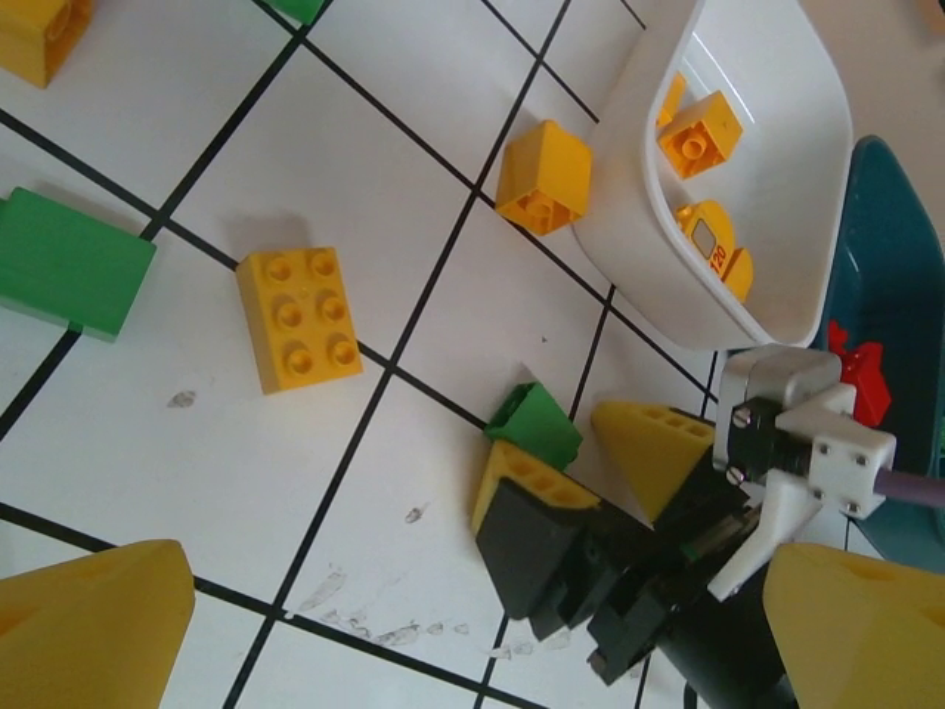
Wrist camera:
After a left-right flip of the picture, where would the four-stud yellow brick seen at (x=300, y=318) sit relative to the yellow cube seen at (x=544, y=177): left or right?
Right.
Suppose the wrist-camera picture is spun 180 degrees. Of the four-stud yellow brick seen at (x=300, y=318) or the yellow cube seen at (x=544, y=177), which ends up closer to the image's top?
The four-stud yellow brick.
Looking at this photo's reflection in a mirror, which side of the picture is the four-stud yellow brick seen at (x=300, y=318) on, left or right?
Right.
Sliding the flat green brick seen at (x=65, y=263) straight sideways in the image until it meets the yellow cube seen at (x=544, y=177), which direction would it travel: right or left?
Right.
If a cord tied at the lens exactly reached the flat green brick seen at (x=65, y=263), would it be too short for the yellow cube seen at (x=544, y=177)?
Yes.
Lowering the maximum range of a depth filter until one of the yellow cube seen at (x=544, y=177) or the flat green brick seen at (x=65, y=263) is dropped, which goes first?
The yellow cube.
